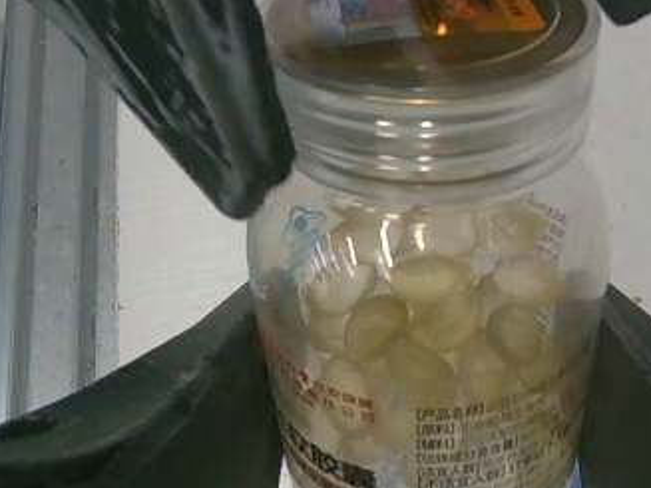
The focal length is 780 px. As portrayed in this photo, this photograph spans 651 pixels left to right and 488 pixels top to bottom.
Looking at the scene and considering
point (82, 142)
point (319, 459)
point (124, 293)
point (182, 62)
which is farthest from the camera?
point (82, 142)

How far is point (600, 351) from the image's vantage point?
0.113m

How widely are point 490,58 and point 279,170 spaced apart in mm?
24

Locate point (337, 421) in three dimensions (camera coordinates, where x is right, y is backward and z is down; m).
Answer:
(0.002, -0.104, 0.023)

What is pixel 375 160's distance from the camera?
0.080 metres

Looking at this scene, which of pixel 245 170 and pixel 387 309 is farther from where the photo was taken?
pixel 387 309

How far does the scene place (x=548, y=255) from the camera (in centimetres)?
9.2

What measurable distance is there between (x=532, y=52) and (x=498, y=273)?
0.086ft

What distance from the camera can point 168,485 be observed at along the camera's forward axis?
82 mm

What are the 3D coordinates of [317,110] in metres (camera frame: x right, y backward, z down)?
(-0.001, -0.079, -0.014)

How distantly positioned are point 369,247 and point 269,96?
0.025m

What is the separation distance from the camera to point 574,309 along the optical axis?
100 mm

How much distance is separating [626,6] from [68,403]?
0.088 metres

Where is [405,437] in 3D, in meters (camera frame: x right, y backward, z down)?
(0.011, -0.101, 0.025)

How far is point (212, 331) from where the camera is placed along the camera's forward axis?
11.2 cm

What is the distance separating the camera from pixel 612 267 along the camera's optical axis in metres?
0.333

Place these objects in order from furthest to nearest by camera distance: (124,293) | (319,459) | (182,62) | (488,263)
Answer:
(124,293)
(319,459)
(488,263)
(182,62)

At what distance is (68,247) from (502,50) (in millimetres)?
343

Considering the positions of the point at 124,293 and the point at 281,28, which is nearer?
the point at 281,28

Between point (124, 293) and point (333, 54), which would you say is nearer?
point (333, 54)

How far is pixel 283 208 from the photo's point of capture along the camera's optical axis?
0.095 m

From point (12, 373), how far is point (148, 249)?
8.0 centimetres

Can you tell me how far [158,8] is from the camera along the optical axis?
0.214 ft
